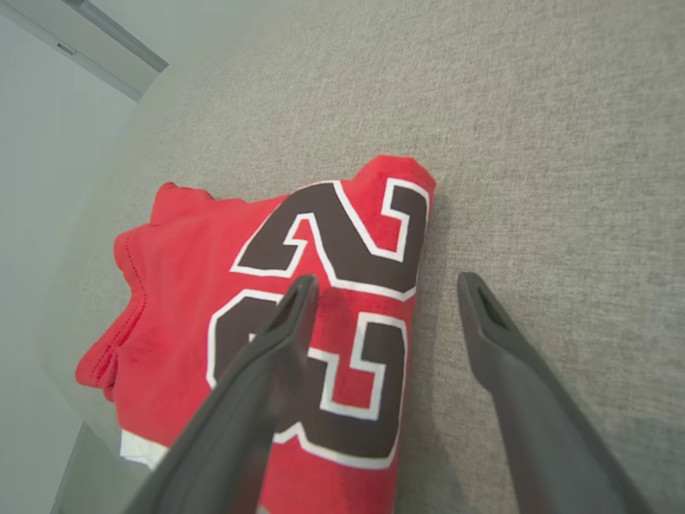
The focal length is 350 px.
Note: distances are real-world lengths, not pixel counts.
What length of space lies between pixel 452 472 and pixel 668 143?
11.7cm

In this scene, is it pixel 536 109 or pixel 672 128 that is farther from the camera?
pixel 536 109

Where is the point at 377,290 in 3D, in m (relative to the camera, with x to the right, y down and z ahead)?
(0.011, 0.010, 0.108)

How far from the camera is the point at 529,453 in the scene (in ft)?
0.197

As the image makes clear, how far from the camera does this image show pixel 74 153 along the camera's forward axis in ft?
2.466

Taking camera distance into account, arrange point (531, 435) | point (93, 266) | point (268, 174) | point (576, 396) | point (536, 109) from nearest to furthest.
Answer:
1. point (531, 435)
2. point (576, 396)
3. point (536, 109)
4. point (268, 174)
5. point (93, 266)

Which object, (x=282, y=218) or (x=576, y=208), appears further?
(x=282, y=218)

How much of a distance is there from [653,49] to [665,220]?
0.058m

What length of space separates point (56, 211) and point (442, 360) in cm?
86.6

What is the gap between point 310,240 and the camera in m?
0.125

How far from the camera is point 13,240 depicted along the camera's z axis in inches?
26.86

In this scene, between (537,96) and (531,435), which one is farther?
(537,96)

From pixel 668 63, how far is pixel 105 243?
0.406 m

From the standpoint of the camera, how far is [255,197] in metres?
0.206

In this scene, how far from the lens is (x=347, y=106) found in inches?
7.12

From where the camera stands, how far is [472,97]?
0.135m

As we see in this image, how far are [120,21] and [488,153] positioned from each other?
0.943m

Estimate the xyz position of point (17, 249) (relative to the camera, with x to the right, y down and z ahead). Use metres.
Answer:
(-0.604, -0.014, 0.686)

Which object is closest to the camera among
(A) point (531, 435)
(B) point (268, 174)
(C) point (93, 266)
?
(A) point (531, 435)

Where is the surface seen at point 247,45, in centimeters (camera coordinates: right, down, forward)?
(-7.7, -17.4, 29.1)

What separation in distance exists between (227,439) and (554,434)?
0.190 ft

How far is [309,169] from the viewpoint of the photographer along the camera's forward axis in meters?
0.184

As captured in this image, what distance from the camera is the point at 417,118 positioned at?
14.9 cm
